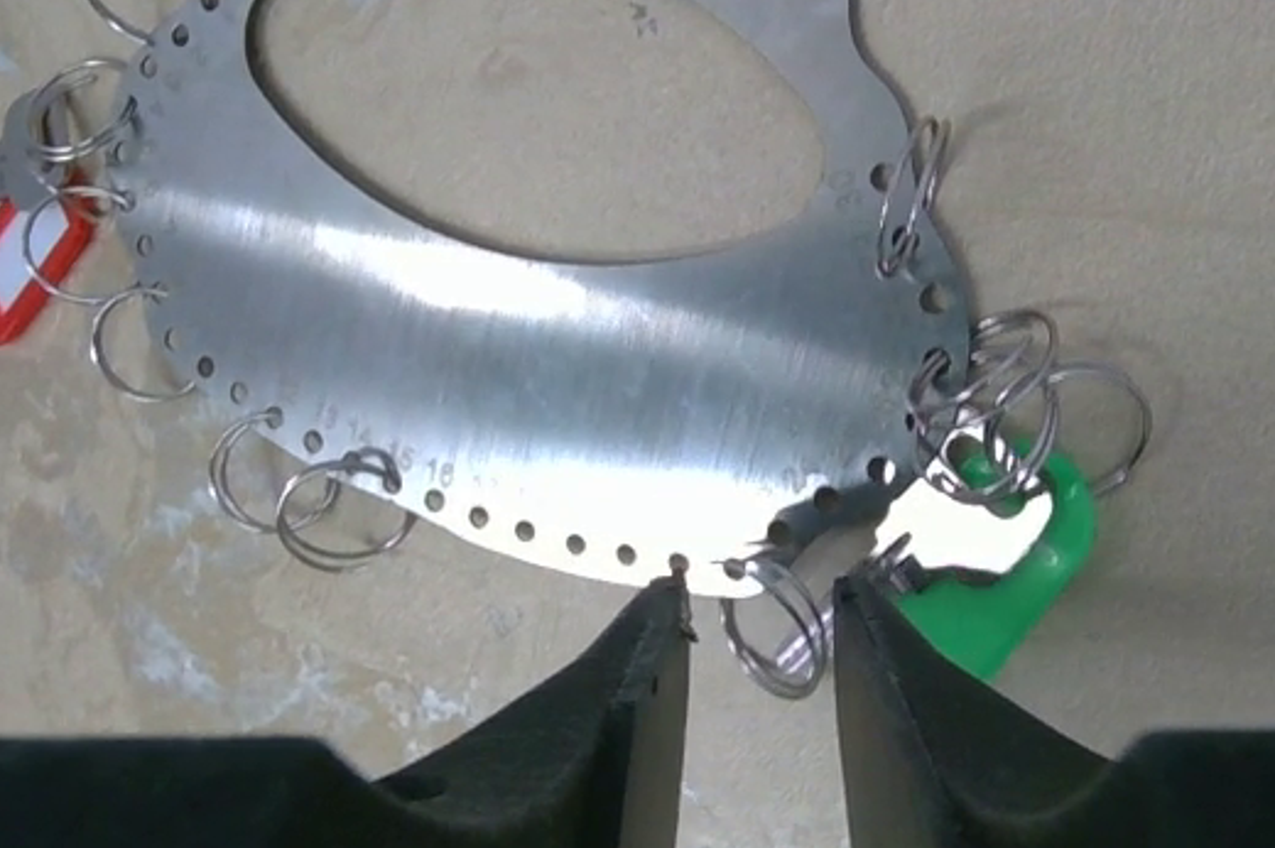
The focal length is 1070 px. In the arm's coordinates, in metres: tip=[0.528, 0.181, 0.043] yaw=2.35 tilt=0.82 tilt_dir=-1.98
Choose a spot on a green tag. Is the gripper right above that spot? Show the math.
Green tag: pixel (974, 623)
Going straight down, the gripper lands at: (812, 552)
Error right in the image ≈ 0.026 m
Error up in the image ≈ -0.008 m
Image right, in the arm's axes = (cos(yaw), sin(yaw)) = (cos(2.35), sin(2.35)) = (-0.703, 0.711)
Image up, in the arm's axes = (-sin(yaw), cos(yaw)) = (-0.711, -0.703)
Move = error right × image right + error up × image up = 0.026 × (-0.703, 0.711) + (-0.008) × (-0.711, -0.703) = (-0.013, 0.024) m
Target = tip + move = (0.528, 0.181) + (-0.013, 0.024) = (0.515, 0.205) m
Length of the move = √((-0.013)² + 0.024²) = 0.027 m
Lined up (within 0.02 m)? 0.027 ≥ 0.02, so no
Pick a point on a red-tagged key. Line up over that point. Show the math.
Red-tagged key: pixel (1, 300)
Going straight down, the gripper lands at: (812, 552)
Error right in the image ≈ -0.180 m
Error up in the image ≈ 0.041 m
Image right, in the arm's axes = (cos(yaw), sin(yaw)) = (cos(2.35), sin(2.35)) = (-0.703, 0.711)
Image up, in the arm's axes = (-sin(yaw), cos(yaw)) = (-0.711, -0.703)
Move = error right × image right + error up × image up = -0.180 × (-0.703, 0.711) + 0.041 × (-0.711, -0.703) = (0.097, -0.157) m
Target = tip + move = (0.528, 0.181) + (0.097, -0.157) = (0.625, 0.024) m
Length of the move = √(0.097² + (-0.157)²) = 0.185 m
Lined up before moving (within 0.02 m)? 0.185 ≥ 0.02, so no
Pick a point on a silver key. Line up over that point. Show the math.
Silver key: pixel (8, 177)
Going straight down, the gripper lands at: (812, 552)
Error right in the image ≈ -0.176 m
Error up in the image ≈ 0.067 m
Image right, in the arm's axes = (cos(yaw), sin(yaw)) = (cos(2.35), sin(2.35)) = (-0.703, 0.711)
Image up, in the arm's axes = (-sin(yaw), cos(yaw)) = (-0.711, -0.703)
Move = error right × image right + error up × image up = -0.176 × (-0.703, 0.711) + 0.067 × (-0.711, -0.703) = (0.076, -0.172) m
Target = tip + move = (0.528, 0.181) + (0.076, -0.172) = (0.604, 0.009) m
Length of the move = √(0.076² + (-0.172)²) = 0.188 m
Lined up before moving (within 0.02 m)? 0.188 ≥ 0.02, so no
